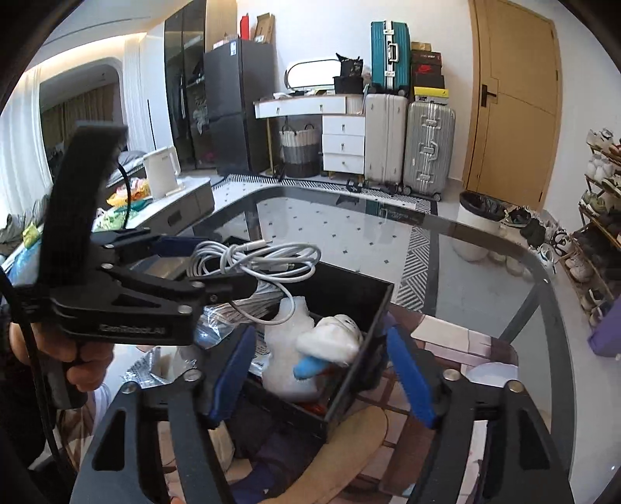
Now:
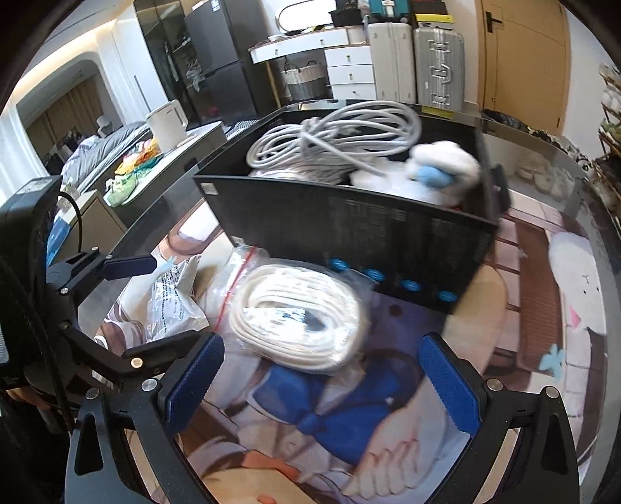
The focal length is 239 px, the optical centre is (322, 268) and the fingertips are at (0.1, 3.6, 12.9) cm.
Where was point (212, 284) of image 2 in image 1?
[166, 372]
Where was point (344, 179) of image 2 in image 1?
[271, 309]
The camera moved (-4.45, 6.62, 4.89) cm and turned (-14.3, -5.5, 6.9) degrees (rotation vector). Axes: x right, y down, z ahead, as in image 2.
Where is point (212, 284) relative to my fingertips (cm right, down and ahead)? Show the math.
Match in image 1: (166, 372)
Lens distortion: too large to triangulate
Depth by eye ≈ 17.1 cm
Right of the camera ≈ -8.5 cm
Down from the camera ≈ 1.3 cm
Offset = (right, down, depth) - fingertips = (-8.5, 1.3, 17.1) - (0.1, 3.6, 12.9) = (-8.6, -2.3, 4.2) cm
Between the fingers? no
